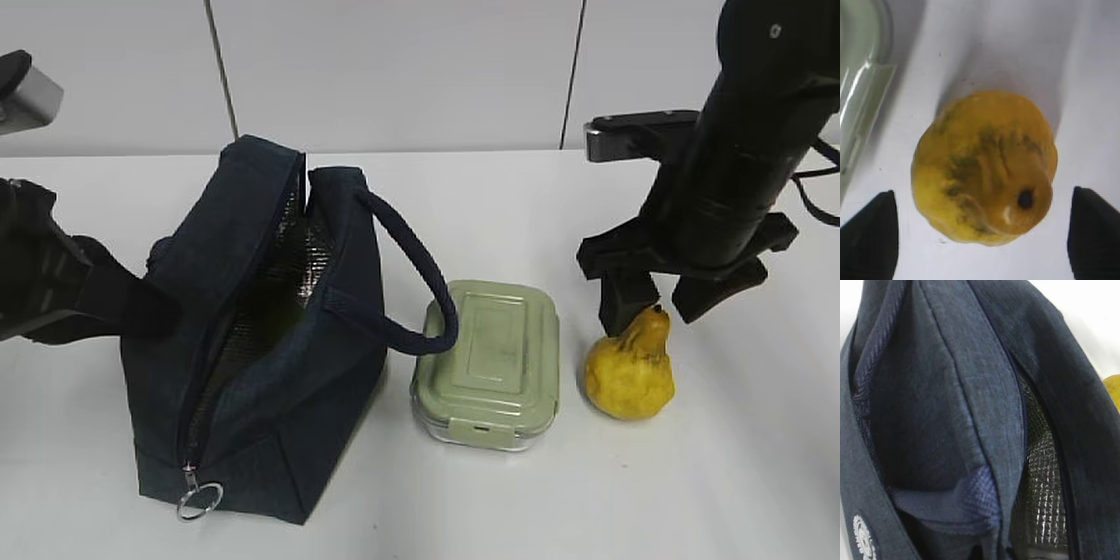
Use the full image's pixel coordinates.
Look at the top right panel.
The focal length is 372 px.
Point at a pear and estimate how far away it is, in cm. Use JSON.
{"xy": [981, 170], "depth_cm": 13.4}
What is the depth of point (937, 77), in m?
0.204
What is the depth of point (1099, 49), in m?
0.195
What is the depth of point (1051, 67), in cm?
19.8
